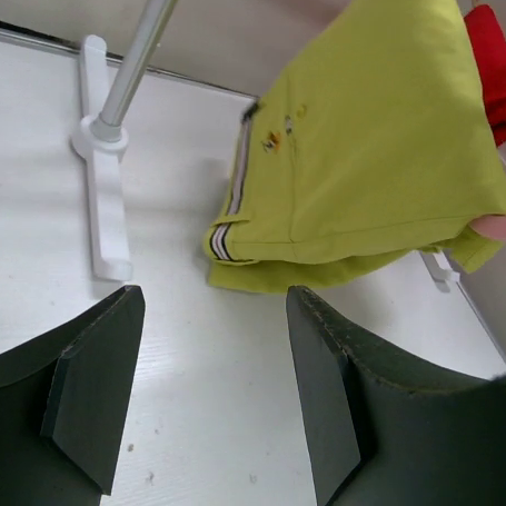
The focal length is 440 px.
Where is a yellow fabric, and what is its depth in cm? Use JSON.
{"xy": [371, 158], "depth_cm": 34.1}
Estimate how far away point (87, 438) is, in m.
0.094
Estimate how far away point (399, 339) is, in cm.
55.0
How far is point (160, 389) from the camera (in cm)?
37.0
